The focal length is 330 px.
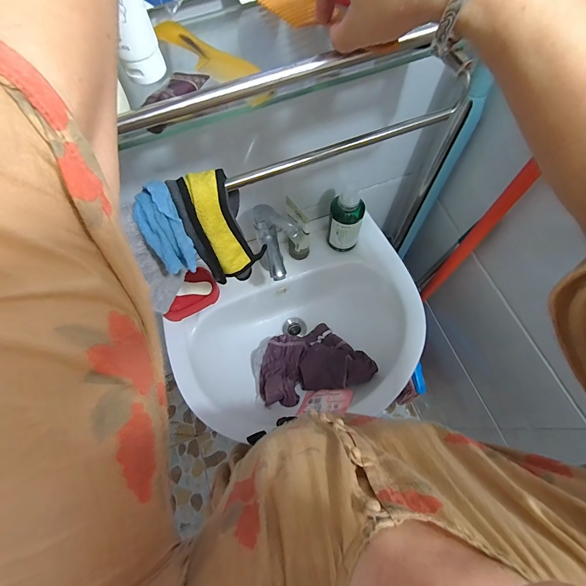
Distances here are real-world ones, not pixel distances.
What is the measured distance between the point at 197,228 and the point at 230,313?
1.362 feet

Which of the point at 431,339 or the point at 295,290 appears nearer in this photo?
the point at 295,290

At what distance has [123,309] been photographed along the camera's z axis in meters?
0.140

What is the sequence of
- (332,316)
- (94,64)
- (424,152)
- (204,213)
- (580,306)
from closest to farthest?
(94,64) → (580,306) → (204,213) → (424,152) → (332,316)

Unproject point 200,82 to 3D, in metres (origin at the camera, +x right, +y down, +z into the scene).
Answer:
(-0.082, -0.187, 0.293)

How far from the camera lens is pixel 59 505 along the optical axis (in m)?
0.108

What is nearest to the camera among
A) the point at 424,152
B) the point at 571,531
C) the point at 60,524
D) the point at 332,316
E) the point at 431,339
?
the point at 60,524

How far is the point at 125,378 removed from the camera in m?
0.131

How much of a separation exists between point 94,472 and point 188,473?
1.498m

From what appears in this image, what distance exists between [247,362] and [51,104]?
0.727 meters

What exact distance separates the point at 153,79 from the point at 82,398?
0.305 m

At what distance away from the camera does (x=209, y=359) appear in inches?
29.45

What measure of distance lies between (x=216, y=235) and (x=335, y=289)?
0.469m

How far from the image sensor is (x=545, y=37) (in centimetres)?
17.1

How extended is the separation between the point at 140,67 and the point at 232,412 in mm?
593

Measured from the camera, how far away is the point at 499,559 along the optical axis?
17.1 cm

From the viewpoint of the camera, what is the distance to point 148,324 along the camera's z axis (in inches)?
6.32

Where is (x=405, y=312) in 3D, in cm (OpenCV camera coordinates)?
(24.6, 4.3, 72.2)

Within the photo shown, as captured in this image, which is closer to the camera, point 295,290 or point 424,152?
point 424,152

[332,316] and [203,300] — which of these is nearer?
[203,300]

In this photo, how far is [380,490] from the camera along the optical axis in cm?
24.0

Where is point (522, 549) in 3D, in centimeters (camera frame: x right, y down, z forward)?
(12.1, 13.6, 17.5)

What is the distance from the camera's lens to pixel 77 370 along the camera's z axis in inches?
4.61
